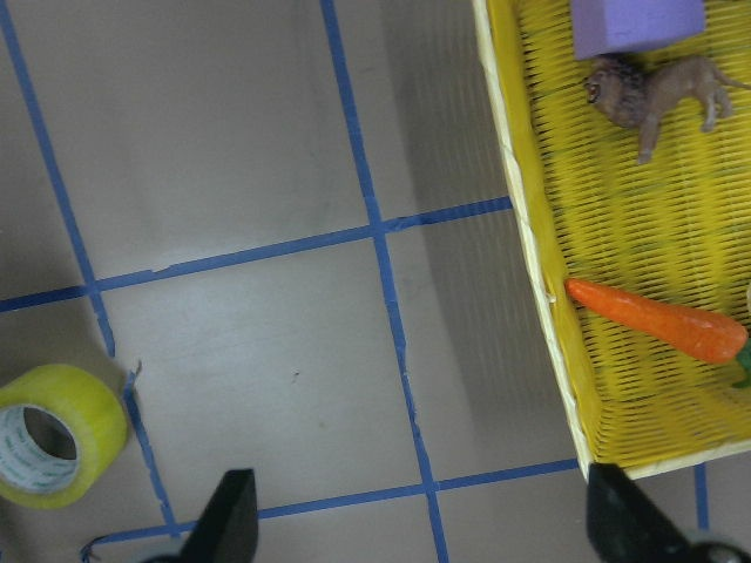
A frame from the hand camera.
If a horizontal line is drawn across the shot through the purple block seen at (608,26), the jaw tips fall below it.
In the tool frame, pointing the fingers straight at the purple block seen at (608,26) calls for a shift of 12.8 centimetres right and 19.7 centimetres up.
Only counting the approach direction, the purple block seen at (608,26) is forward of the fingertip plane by 19.8 centimetres.
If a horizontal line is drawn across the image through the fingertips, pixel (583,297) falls above it.
